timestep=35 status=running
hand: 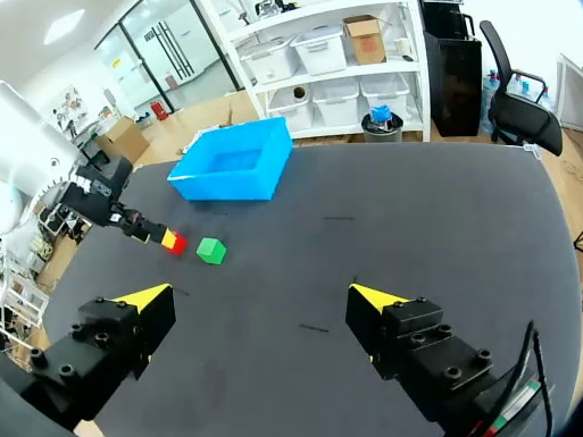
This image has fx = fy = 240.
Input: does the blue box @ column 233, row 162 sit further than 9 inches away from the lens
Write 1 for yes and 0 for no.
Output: 1
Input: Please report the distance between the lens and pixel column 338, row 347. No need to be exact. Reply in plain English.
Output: 9 inches from the camera.
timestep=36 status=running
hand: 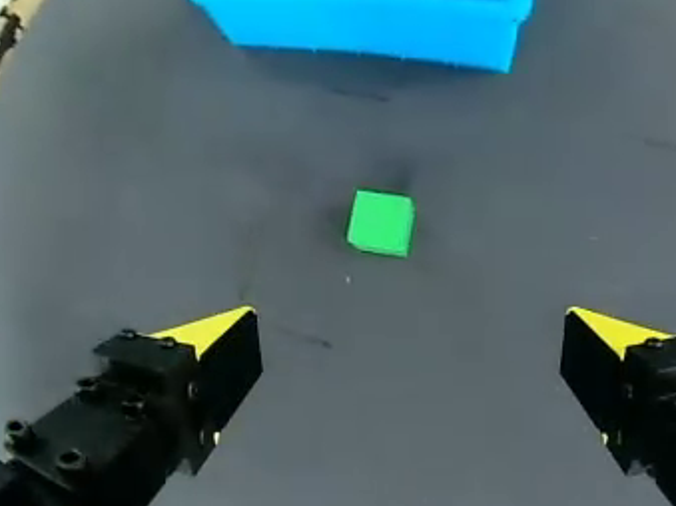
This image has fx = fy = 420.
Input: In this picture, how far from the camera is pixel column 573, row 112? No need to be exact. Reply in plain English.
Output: It's roughly 9 inches from the lens.
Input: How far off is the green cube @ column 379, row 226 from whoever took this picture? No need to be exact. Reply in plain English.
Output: It's about 9 inches away.
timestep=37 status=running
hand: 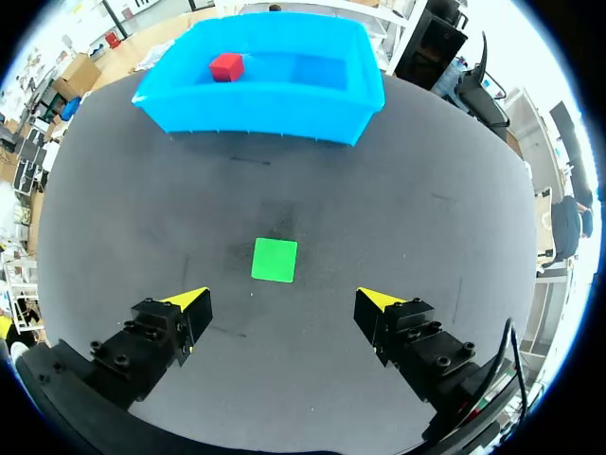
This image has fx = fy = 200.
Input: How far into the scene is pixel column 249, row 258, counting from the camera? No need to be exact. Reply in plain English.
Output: I'd estimate 6 inches.
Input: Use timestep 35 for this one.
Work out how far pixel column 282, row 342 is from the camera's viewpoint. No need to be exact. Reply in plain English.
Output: The camera is 10 inches from pixel column 282, row 342.
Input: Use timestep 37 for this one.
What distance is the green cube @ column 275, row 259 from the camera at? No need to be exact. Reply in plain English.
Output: The green cube @ column 275, row 259 sits about 5 inches away.
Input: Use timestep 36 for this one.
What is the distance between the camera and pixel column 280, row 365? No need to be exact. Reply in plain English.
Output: 10 inches, roughly.
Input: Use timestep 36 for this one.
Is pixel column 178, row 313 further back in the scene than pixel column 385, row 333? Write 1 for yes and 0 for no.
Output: 1
